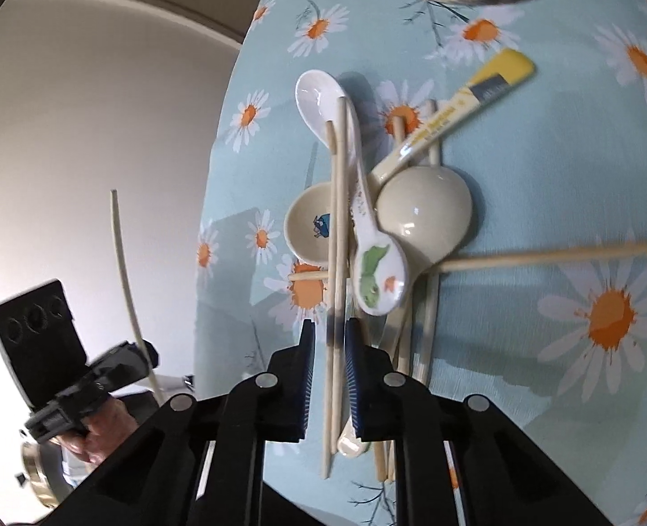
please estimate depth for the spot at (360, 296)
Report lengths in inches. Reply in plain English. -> From the lens, the spot at (360, 296) is about 4.2 in away.
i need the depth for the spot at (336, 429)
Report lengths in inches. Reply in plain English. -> The camera sees the spot at (336, 429) at a depth of 5.5 in.
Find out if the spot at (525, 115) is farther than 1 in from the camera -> yes
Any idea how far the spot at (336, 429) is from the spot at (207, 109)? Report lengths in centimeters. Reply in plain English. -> Measured point to point, the spot at (336, 429) and the spot at (207, 109) are 149.8 cm apart.
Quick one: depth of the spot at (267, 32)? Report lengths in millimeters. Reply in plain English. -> The camera is separated from the spot at (267, 32) by 213 mm.
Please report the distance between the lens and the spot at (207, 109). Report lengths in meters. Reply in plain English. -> The camera sees the spot at (207, 109) at a depth of 1.179 m.
